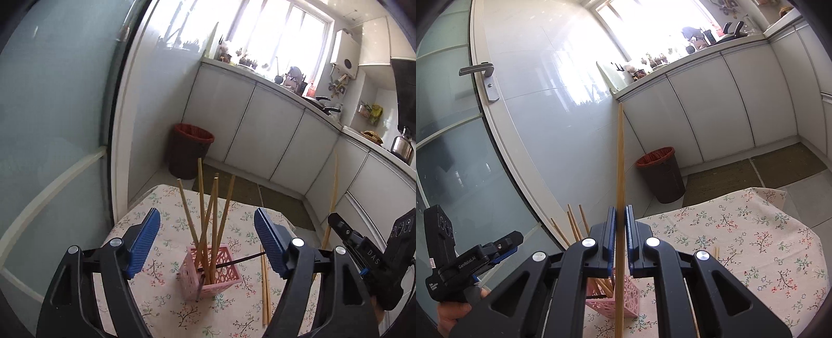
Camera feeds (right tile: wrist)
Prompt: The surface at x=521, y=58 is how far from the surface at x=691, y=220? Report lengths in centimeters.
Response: 98.6 centimeters.

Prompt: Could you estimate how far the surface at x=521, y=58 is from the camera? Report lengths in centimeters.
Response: 52.4 centimeters.

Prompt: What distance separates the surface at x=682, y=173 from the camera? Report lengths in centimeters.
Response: 115.0 centimeters.

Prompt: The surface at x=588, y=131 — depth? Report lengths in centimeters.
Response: 80.1 centimeters.

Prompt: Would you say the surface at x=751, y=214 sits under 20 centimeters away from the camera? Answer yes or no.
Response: No.

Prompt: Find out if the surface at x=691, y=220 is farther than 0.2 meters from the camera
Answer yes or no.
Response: Yes.

